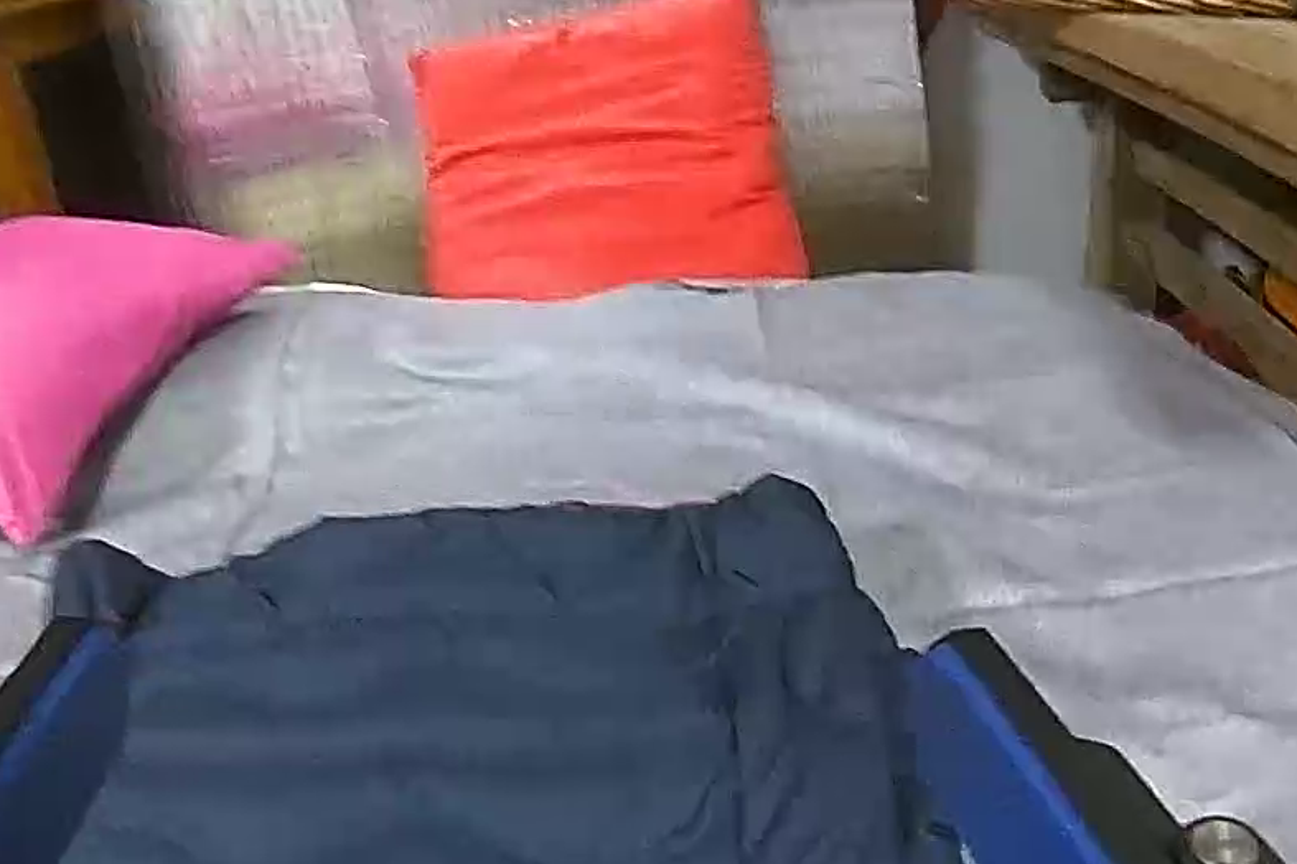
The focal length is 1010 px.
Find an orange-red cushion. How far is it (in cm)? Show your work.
Position in the image: (590, 154)
Edges: (426, 194), (773, 126)
Span in the image = √((773 - 426)² + (194 - 126)²) = 354 px
Actual span ≈ 38.5 cm
Depth = focal length · actual span / span in the image = 1010 · 38.5 / 354 = 109.8 cm
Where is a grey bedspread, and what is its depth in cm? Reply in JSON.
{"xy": [1020, 459], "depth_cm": 58.6}
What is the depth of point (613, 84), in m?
1.068
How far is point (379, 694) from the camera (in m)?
0.417
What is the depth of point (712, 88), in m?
1.039
